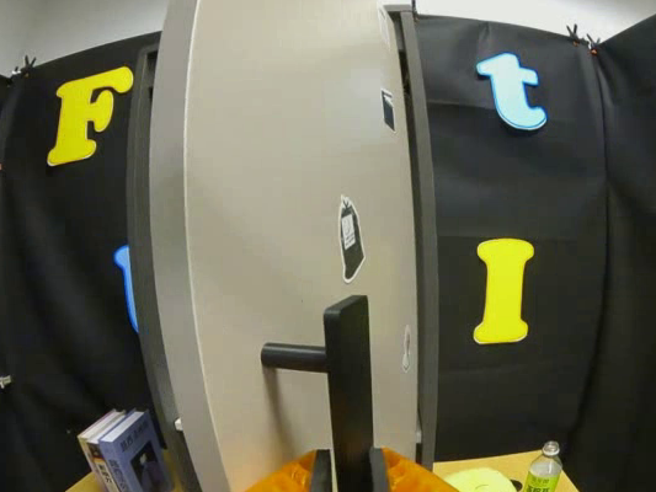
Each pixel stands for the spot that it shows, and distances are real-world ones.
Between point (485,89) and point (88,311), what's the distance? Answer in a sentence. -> My estimate is 123 centimetres.
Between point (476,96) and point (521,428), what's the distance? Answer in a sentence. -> My estimate is 105 centimetres.
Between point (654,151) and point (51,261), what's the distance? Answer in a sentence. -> My estimate is 159 centimetres.
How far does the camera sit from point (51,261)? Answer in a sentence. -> It's roughly 91 centimetres from the lens.
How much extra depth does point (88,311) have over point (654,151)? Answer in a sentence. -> Point (88,311) sits 18 centimetres further back.
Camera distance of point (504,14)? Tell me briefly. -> Looks like 93 centimetres.
